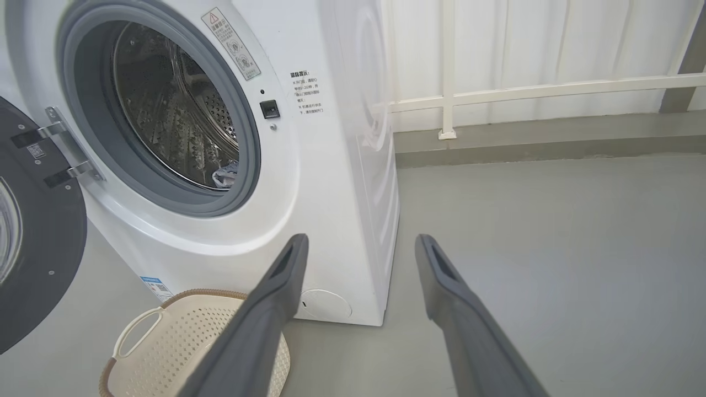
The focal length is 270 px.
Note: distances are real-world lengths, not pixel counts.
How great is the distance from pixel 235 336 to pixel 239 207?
1.430 ft

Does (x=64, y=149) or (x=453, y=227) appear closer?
(x=64, y=149)

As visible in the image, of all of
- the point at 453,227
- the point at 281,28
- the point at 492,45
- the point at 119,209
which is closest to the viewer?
the point at 281,28

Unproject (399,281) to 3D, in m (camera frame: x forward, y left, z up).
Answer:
(0.648, -0.111, -0.202)

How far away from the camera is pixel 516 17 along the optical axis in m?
0.889

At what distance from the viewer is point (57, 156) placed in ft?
1.416

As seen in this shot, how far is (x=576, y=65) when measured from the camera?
0.933 meters

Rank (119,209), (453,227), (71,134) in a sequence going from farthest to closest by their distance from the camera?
(453,227), (119,209), (71,134)

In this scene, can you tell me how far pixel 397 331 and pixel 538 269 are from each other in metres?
0.348

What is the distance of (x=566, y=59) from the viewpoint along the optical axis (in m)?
0.929

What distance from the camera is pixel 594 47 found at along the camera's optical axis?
893 mm

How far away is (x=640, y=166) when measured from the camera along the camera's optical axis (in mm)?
826

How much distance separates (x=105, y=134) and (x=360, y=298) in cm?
53.4

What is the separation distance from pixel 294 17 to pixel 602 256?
766 mm

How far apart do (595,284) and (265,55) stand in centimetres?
72.6

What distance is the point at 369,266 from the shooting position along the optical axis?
0.443 meters

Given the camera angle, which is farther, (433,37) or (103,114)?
(433,37)

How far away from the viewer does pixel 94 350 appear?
2.147 ft

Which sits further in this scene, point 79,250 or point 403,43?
point 403,43

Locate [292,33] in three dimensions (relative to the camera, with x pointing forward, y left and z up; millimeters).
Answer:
(273, 62, 167)

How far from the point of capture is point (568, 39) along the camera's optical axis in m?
0.894

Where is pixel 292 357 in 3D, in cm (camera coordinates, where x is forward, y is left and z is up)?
(53.9, 12.2, -32.3)

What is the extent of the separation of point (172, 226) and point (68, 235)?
0.528ft
